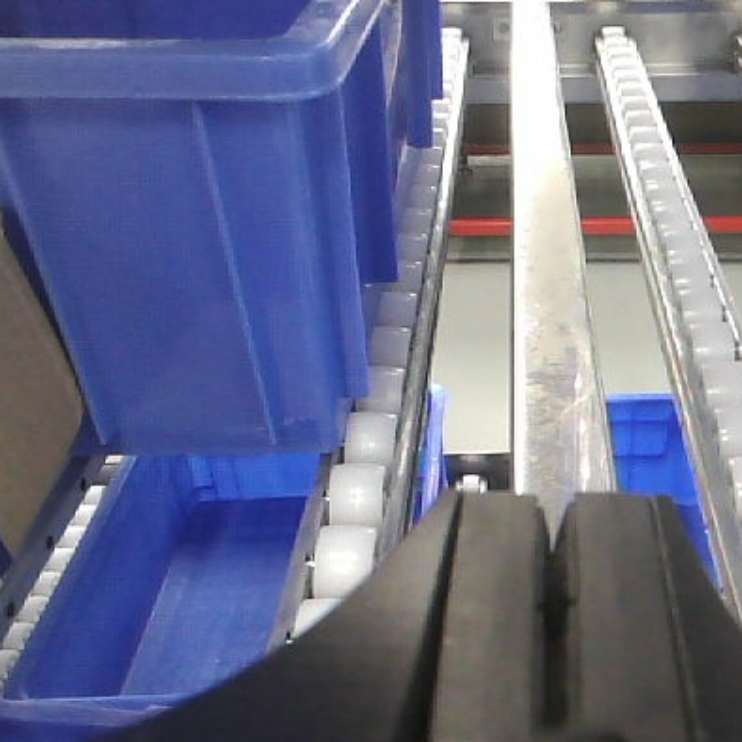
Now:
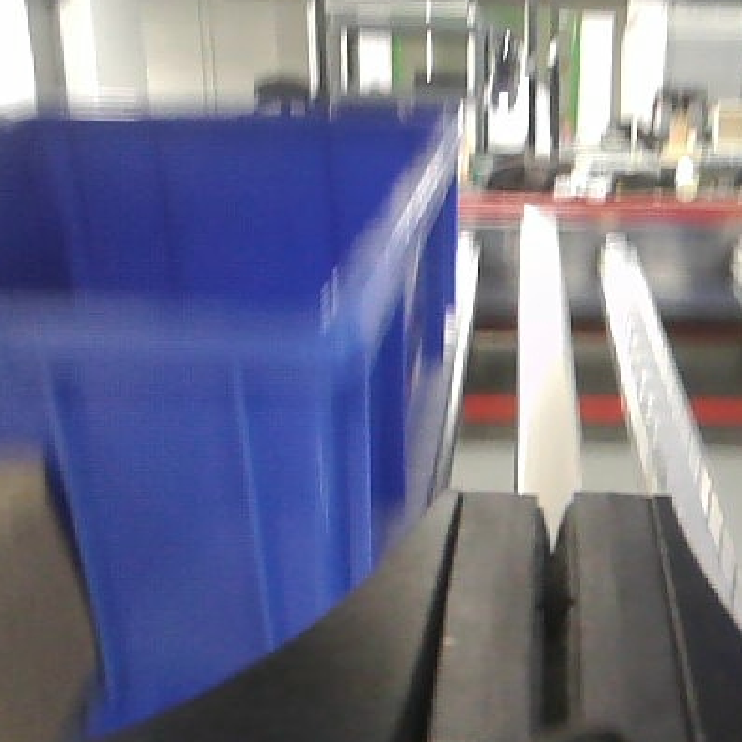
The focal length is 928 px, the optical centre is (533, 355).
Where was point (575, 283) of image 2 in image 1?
[571, 83]
